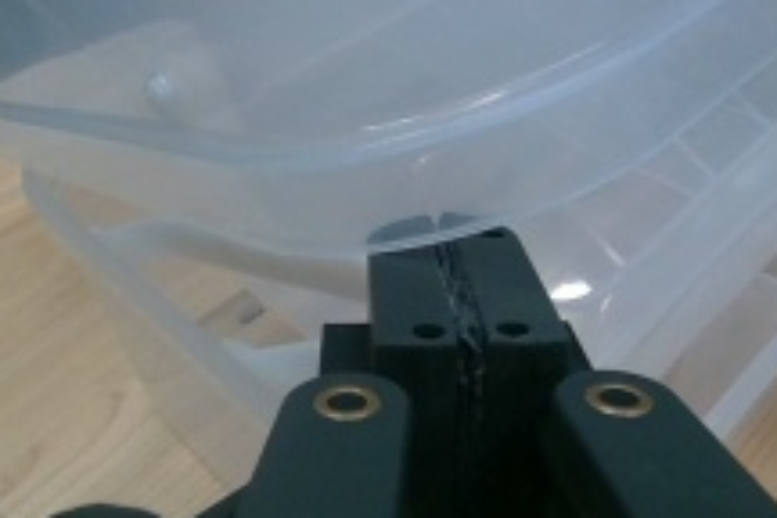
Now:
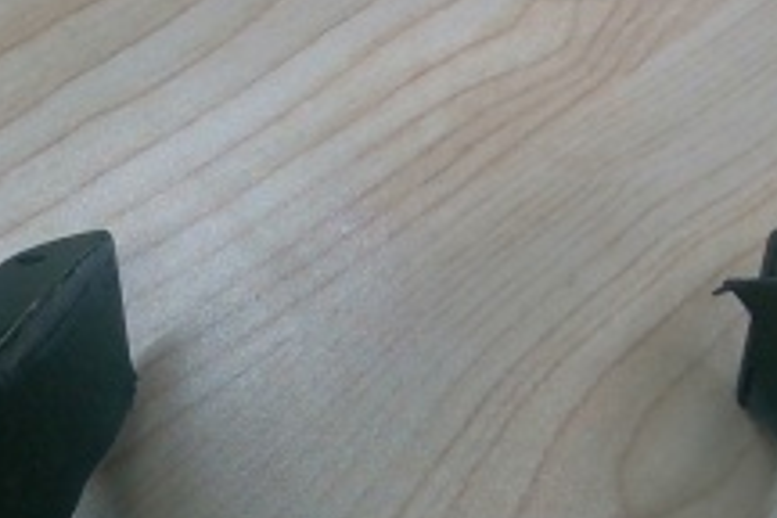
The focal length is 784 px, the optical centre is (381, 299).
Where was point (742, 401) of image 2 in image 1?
out of view
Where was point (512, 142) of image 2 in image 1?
out of view
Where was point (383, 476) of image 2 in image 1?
out of view
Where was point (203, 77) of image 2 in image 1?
out of view
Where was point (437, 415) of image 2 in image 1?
out of view
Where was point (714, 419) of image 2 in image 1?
out of view
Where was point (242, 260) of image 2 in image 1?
out of view
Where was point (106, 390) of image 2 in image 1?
on the gripper
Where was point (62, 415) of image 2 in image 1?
on the gripper
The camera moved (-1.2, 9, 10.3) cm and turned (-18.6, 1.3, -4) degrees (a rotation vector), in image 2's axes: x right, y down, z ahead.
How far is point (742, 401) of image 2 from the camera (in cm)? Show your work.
Match in image 1: out of view, so can't triangulate
Estimated depth ≈ 10.4 cm
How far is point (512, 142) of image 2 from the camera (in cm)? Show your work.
Match in image 1: out of view, so can't triangulate
Estimated depth ≈ 12.1 cm
